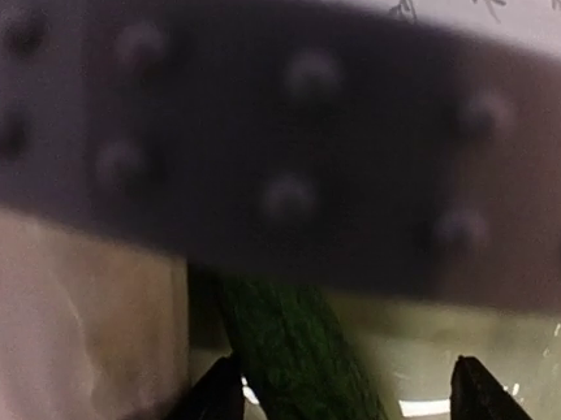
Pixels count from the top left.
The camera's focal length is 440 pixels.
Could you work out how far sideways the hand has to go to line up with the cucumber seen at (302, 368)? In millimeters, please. Left: 10 mm
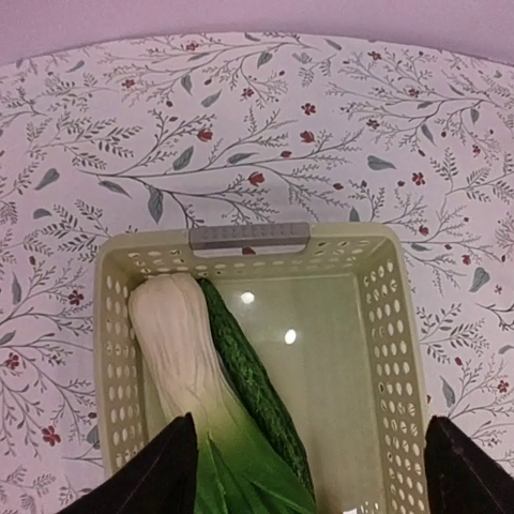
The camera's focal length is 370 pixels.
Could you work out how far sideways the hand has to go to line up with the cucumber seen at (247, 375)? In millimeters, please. Left: 47 mm
